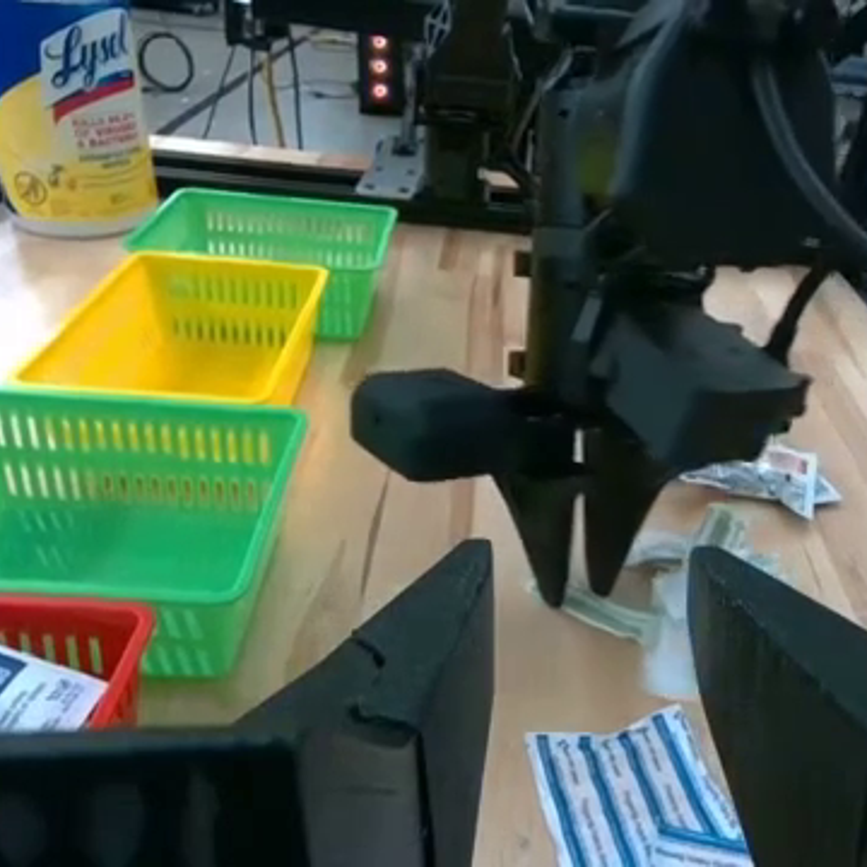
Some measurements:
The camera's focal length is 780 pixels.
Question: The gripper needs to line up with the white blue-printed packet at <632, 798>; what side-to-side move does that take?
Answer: 2.5 centimeters right

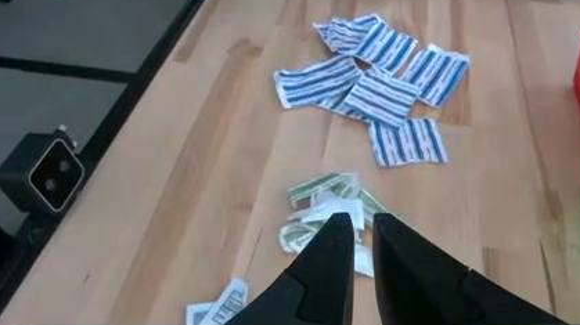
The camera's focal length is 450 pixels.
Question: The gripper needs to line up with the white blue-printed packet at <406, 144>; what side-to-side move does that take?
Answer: 5.7 centimeters right

